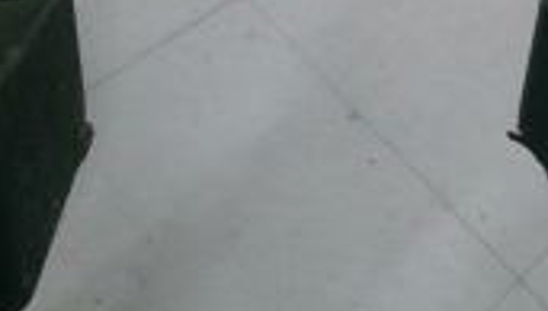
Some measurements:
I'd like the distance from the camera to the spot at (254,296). 14.4 cm
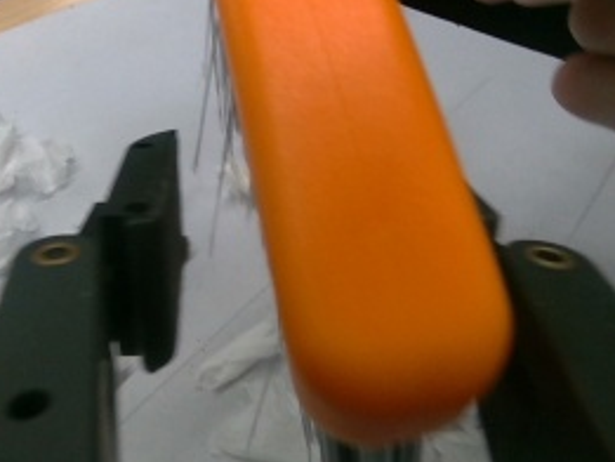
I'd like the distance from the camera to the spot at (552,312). 7.2 cm
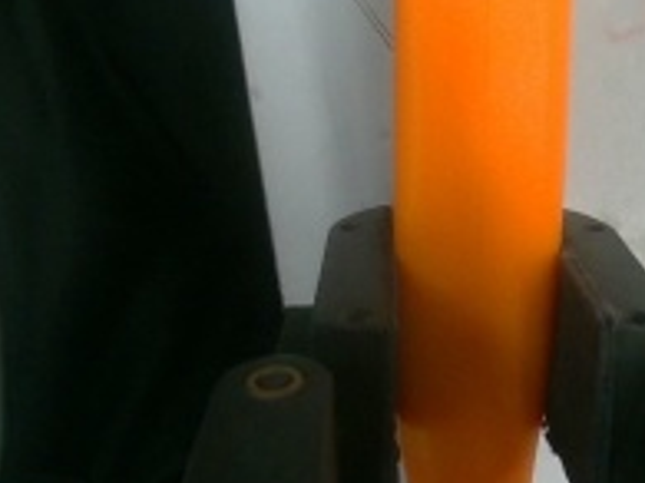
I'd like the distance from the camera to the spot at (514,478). 9.4 cm
